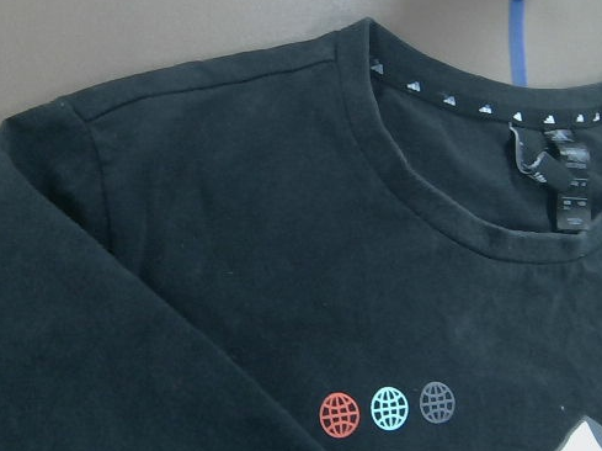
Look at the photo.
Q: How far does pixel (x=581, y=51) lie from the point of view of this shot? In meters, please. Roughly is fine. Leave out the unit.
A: 0.33
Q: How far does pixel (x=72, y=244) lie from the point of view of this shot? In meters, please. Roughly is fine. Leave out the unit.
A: 0.21
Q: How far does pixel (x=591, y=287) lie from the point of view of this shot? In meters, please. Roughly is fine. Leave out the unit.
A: 0.29
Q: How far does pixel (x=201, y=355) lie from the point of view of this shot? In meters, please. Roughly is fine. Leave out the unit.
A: 0.20
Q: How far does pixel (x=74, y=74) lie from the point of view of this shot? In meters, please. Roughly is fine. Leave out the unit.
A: 0.24
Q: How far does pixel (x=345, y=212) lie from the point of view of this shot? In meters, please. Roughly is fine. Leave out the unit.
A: 0.26
